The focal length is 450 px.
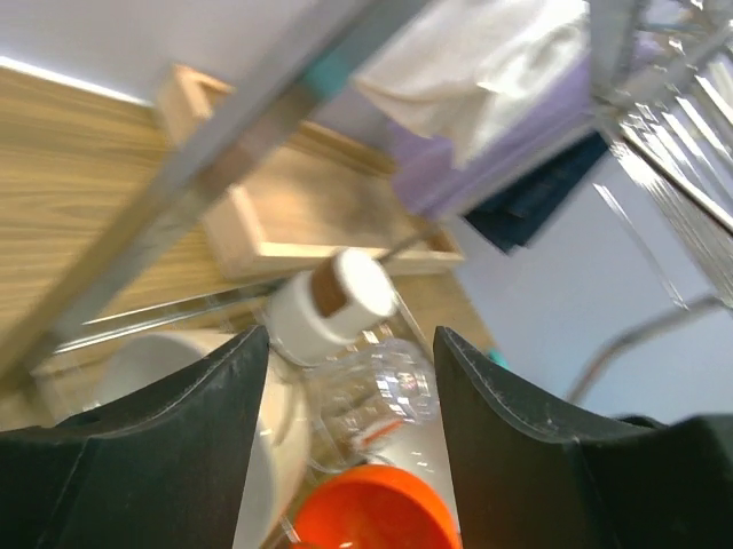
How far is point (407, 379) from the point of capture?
1.051 ft

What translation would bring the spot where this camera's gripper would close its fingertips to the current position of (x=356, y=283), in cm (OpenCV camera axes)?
(-0.3, -1.6, 19.1)

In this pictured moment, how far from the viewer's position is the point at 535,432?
0.210ft

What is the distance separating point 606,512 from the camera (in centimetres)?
4.9

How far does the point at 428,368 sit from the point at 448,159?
0.311m

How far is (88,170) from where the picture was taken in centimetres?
37.4

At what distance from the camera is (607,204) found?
846 millimetres

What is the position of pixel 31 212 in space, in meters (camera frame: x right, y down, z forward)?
(-0.242, -0.049, 0.317)

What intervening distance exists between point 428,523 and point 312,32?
0.856 ft

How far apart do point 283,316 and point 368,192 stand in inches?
19.62

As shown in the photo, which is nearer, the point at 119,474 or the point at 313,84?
the point at 119,474

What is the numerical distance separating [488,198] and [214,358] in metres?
0.627

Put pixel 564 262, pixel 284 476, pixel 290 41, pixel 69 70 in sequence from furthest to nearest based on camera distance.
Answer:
pixel 564 262
pixel 69 70
pixel 284 476
pixel 290 41

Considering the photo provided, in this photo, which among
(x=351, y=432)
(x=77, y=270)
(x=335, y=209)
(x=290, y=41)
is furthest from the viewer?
(x=335, y=209)

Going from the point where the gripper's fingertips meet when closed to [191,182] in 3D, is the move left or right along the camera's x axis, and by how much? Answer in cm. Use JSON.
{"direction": "left", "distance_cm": 4.2}

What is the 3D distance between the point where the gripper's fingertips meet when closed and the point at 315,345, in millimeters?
211

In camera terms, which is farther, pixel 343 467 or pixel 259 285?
pixel 259 285

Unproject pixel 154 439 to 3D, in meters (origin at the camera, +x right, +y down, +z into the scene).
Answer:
(-0.034, 0.026, 0.071)

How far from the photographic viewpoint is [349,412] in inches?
12.34

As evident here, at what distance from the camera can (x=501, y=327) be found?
96.6cm

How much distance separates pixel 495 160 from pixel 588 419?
0.530 meters

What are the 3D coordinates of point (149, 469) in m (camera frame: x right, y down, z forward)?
(-0.035, 0.030, 0.070)

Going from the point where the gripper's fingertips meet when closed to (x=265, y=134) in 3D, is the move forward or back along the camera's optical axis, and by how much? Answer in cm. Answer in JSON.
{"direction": "back", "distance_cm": 3.1}

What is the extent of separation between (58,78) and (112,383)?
326mm

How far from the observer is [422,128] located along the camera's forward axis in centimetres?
48.9

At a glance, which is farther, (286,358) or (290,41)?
(286,358)

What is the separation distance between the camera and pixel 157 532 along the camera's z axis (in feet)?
0.243
